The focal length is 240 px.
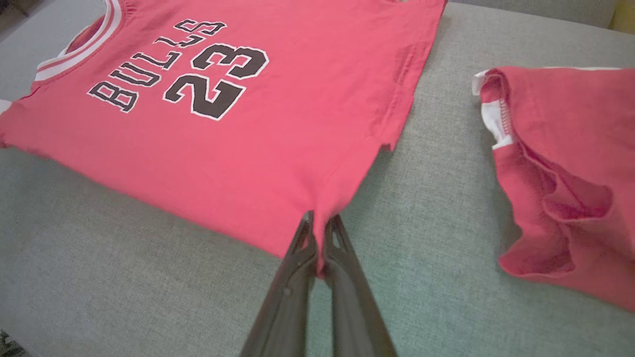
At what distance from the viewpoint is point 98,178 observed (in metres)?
0.188

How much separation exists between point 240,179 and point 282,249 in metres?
0.062

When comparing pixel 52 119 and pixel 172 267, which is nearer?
pixel 172 267

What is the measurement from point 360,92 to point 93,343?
281 millimetres

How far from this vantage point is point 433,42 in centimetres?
23.0

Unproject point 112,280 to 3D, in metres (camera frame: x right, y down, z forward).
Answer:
(-0.156, 0.063, 0.180)

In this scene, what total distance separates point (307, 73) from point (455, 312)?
215 mm

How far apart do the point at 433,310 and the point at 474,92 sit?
164mm

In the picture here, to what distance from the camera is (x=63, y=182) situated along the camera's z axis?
0.710 feet

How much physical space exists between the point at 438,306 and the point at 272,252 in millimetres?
106

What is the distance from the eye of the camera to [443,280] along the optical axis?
0.489ft

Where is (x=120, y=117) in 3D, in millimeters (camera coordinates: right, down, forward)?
(-177, -72, 213)

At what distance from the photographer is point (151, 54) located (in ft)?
0.843

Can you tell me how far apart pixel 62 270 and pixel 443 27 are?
16.31 inches

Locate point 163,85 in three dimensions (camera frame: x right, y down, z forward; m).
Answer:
(-0.149, -0.109, 0.231)

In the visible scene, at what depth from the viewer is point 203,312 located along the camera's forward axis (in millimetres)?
163

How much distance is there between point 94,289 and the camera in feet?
0.593

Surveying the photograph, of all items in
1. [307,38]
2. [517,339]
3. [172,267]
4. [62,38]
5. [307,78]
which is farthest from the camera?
[62,38]

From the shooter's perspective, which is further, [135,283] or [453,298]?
[135,283]

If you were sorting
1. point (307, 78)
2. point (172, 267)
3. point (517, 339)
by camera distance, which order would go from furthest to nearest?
1. point (307, 78)
2. point (172, 267)
3. point (517, 339)

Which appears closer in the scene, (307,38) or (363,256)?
(363,256)

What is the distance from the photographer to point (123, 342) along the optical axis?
0.546 feet

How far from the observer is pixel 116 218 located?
195 mm
